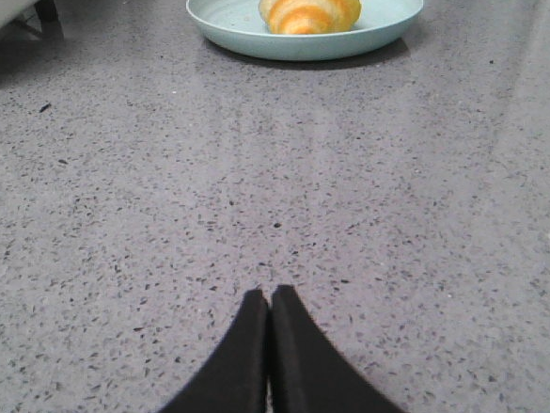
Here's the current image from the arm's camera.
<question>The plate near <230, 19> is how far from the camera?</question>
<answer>About 0.436 meters from the camera.</answer>
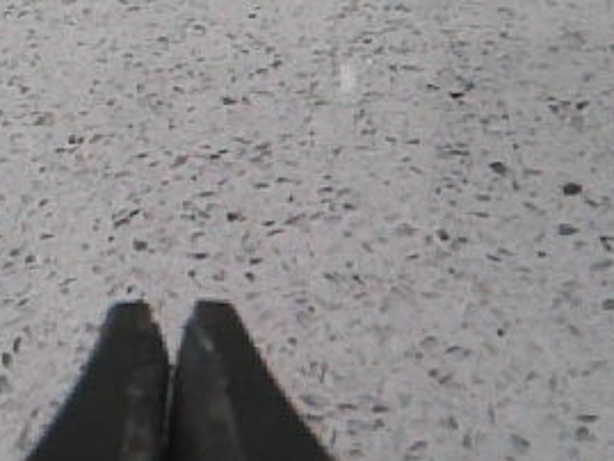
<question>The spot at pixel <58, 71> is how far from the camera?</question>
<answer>About 0.236 meters from the camera.</answer>
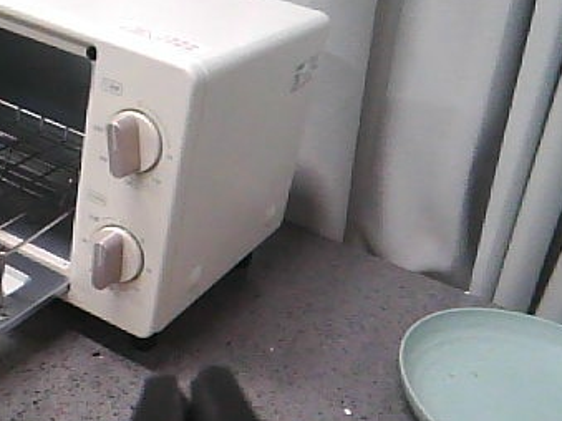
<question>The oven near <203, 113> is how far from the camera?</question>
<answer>About 0.446 meters from the camera.</answer>
